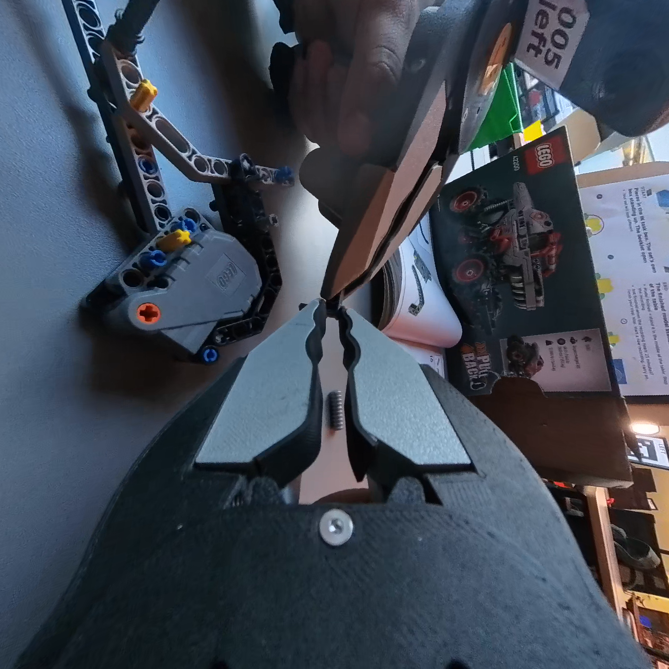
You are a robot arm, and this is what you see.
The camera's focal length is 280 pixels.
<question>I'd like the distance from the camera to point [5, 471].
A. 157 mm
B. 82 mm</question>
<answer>B</answer>
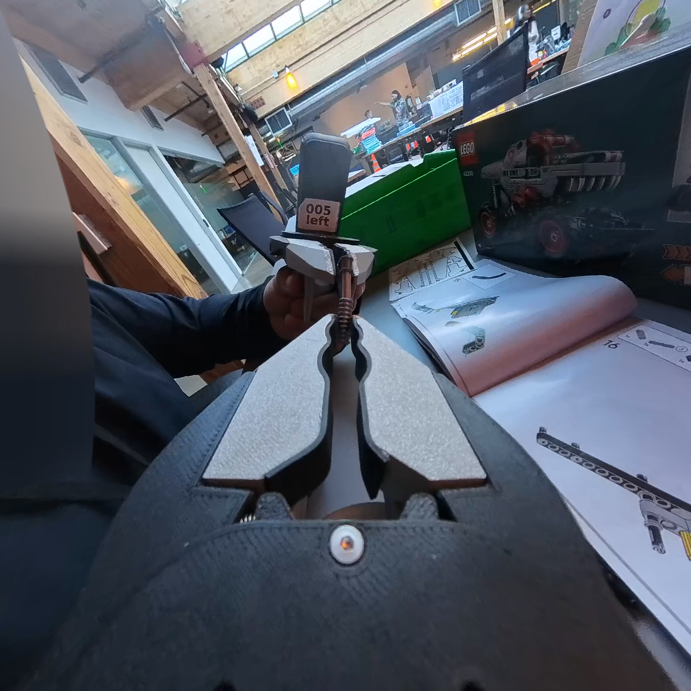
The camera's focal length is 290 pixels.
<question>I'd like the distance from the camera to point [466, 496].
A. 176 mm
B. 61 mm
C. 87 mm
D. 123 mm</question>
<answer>B</answer>
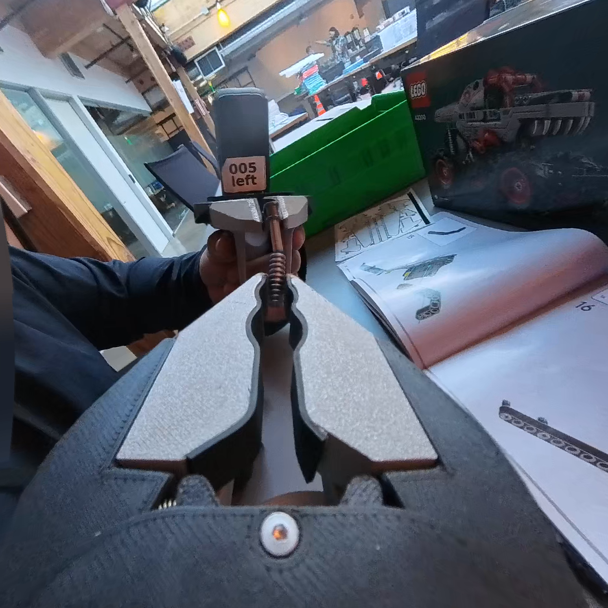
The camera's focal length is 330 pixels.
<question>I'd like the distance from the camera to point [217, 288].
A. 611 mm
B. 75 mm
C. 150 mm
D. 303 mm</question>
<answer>D</answer>
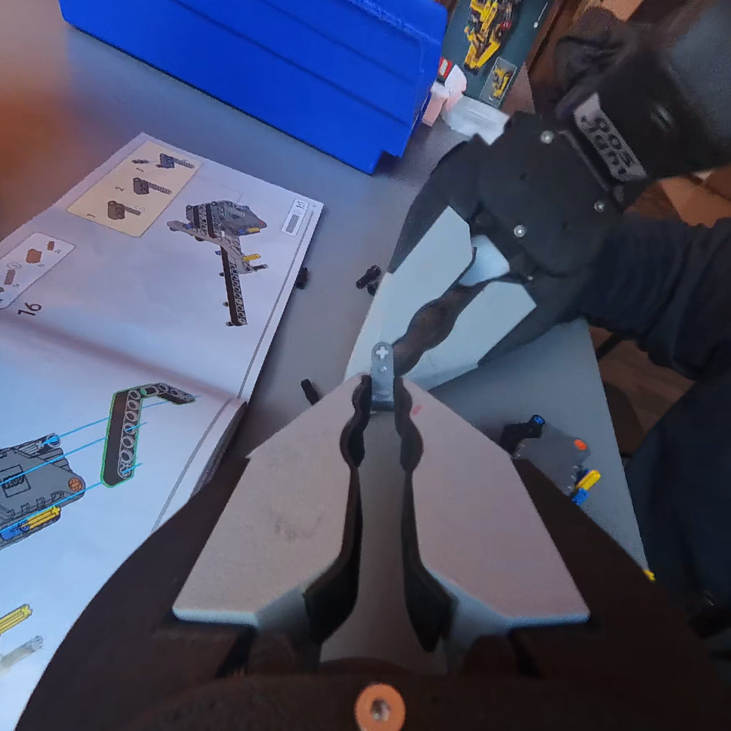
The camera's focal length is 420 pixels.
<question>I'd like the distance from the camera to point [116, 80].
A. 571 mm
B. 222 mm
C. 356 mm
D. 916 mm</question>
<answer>C</answer>
